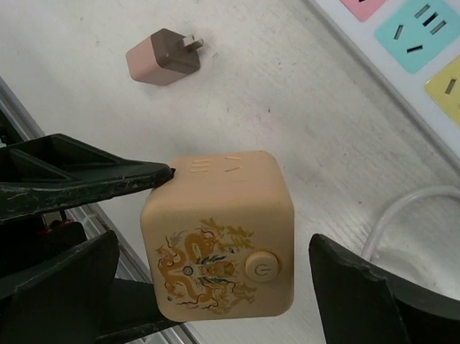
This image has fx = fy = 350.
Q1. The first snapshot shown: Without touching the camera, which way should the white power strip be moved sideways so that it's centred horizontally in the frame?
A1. left

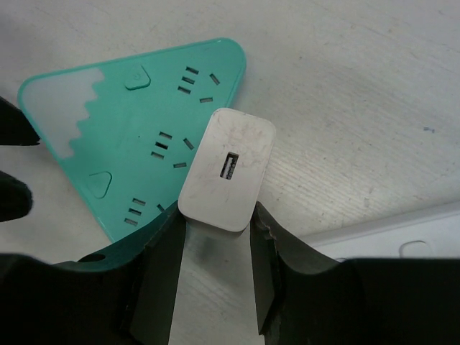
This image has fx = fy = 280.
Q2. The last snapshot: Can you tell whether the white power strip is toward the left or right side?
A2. right

